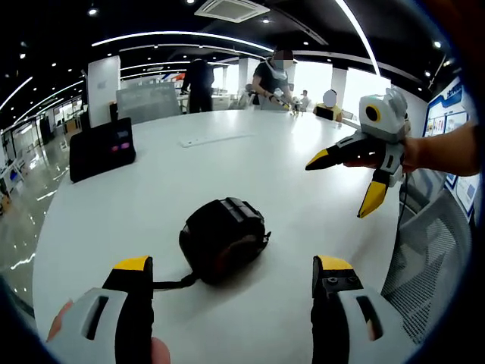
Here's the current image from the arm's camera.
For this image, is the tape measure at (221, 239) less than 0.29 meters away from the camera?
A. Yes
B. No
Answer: A
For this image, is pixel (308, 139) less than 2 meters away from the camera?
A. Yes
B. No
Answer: A
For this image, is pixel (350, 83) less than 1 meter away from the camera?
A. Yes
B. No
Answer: B
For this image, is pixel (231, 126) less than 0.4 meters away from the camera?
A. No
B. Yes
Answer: A
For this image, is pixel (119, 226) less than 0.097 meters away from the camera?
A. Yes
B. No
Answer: B
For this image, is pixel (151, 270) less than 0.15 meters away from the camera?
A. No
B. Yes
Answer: B
